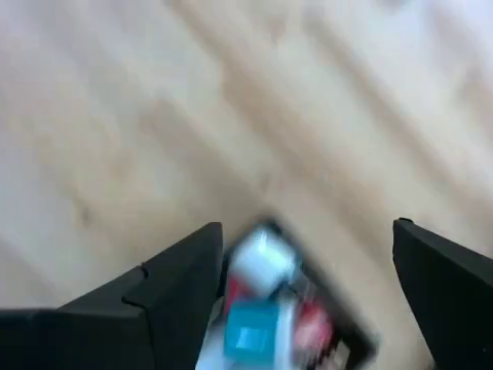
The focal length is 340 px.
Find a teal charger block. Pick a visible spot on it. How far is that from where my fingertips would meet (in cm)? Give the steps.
Where the fingertips would meet: at (316, 240), depth ≈ 10.9 cm
Teal charger block: at (250, 335), depth ≈ 18.0 cm
Ahead = object depth − fingertip depth = 18.0 − 10.9 = 7.1 cm
Right of the fingertips ≈ -2.9 cm
Down from the fingertips ≈ 6.4 cm
Distance = √(ahead² + right² + down²) = √(7.1² + (-2.9)² + 6.4²) = 10.0 cm
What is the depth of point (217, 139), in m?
0.24
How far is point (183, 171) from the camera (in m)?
0.23
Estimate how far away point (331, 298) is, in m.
0.20
